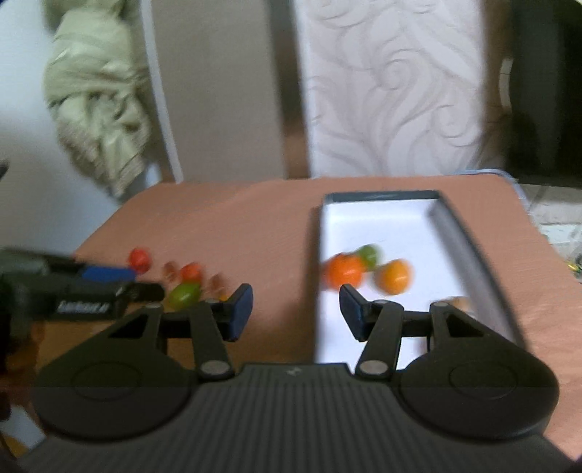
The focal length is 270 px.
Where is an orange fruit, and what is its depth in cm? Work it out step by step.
Pixel: (395, 276)
Endpoints: (378, 287), (412, 268)
Span in the image = √((412 - 378)² + (287 - 268)²) = 39 px
True span ≈ 3.8 cm
Distance from the camera = focal length · true span / span in the image = 270 · 3.8 / 39 = 26.3 cm
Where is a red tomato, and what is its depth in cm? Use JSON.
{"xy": [140, 260], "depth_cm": 32.0}
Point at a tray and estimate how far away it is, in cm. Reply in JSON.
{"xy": [415, 225], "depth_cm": 35.5}
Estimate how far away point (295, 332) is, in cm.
23.8
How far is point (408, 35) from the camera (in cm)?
42.8
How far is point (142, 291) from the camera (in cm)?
19.0
